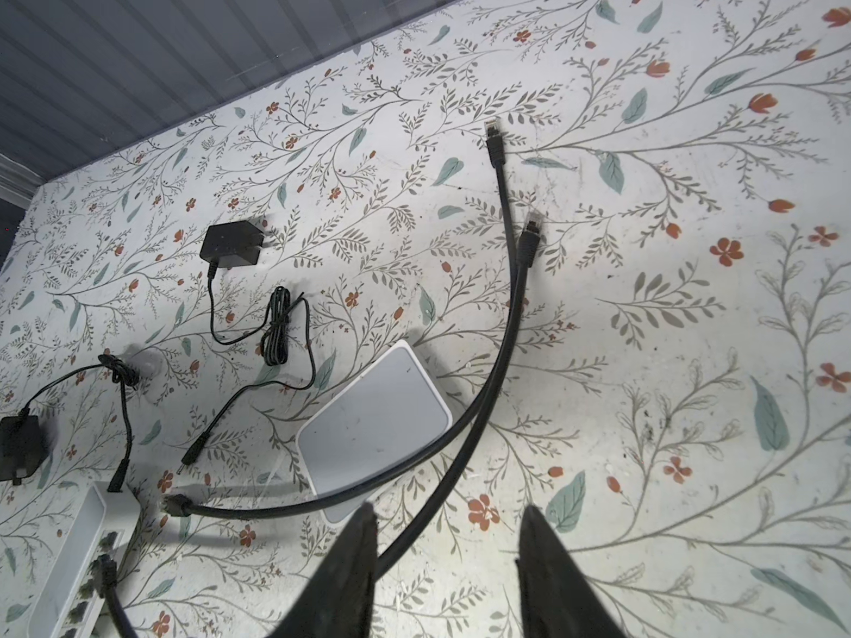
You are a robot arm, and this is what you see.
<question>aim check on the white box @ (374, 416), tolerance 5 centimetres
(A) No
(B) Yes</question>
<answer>A</answer>
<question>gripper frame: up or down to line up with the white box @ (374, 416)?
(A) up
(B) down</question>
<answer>B</answer>
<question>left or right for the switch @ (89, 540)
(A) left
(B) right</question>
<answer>A</answer>
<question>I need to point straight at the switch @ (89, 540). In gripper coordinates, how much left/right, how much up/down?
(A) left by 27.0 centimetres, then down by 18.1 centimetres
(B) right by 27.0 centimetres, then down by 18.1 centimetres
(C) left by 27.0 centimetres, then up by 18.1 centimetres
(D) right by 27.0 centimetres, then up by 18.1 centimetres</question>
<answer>A</answer>
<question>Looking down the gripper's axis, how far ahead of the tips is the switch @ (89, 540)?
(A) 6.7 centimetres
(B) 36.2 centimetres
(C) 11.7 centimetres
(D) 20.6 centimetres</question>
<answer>C</answer>
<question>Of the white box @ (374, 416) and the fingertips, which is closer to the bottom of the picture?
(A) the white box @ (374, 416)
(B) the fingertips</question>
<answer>B</answer>
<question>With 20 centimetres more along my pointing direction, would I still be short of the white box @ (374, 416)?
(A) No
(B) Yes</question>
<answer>A</answer>
